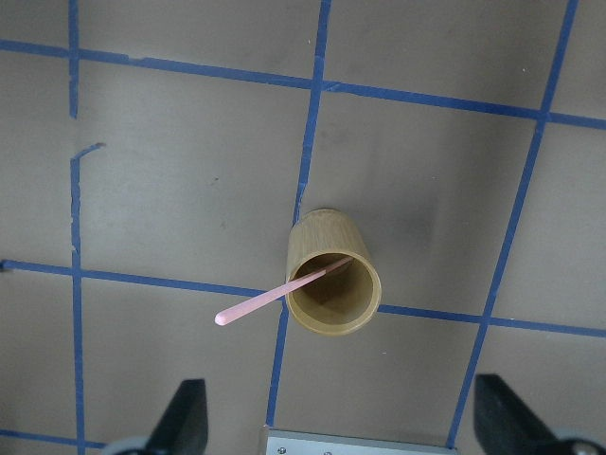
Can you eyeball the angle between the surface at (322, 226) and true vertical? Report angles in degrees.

0

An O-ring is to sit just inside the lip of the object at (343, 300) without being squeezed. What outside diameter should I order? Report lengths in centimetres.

7.5

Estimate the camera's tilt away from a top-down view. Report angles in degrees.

17

